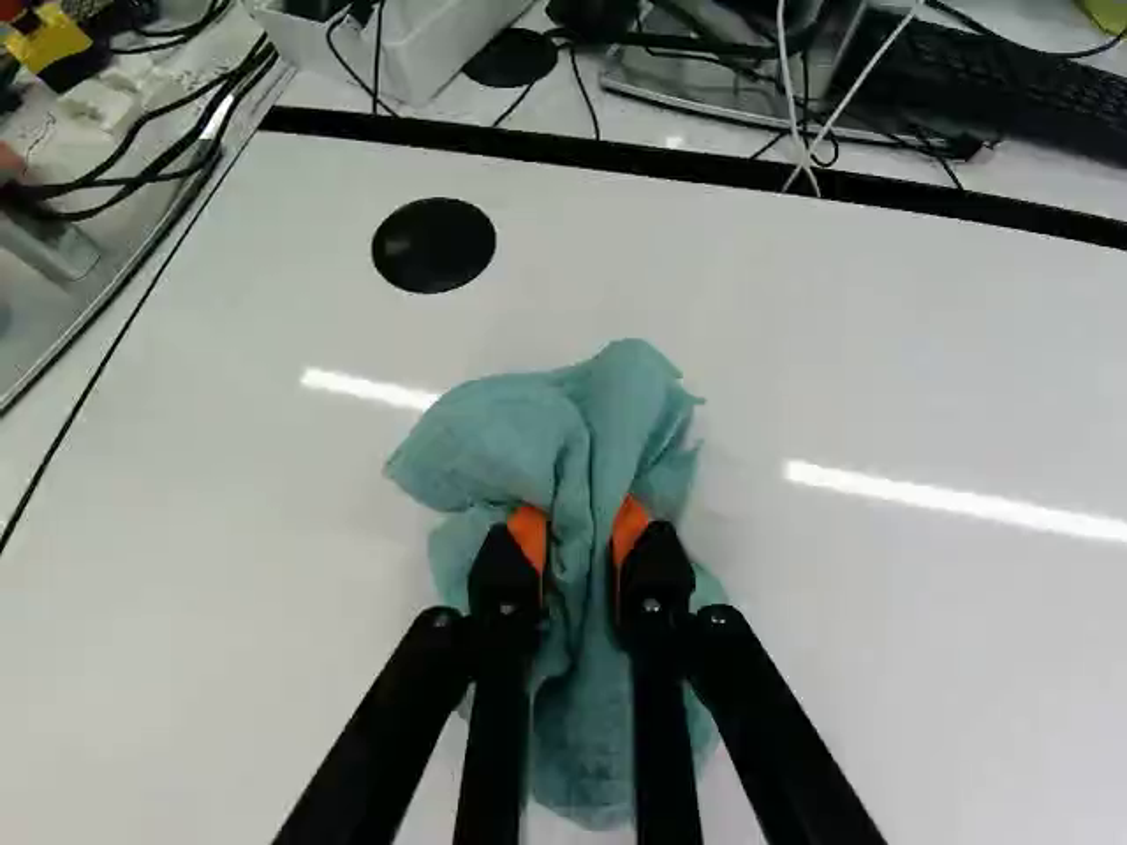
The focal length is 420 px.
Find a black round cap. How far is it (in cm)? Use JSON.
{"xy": [435, 243], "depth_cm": 29.7}
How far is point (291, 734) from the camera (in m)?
0.191
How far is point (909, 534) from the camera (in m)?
0.228
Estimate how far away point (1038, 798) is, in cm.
18.4
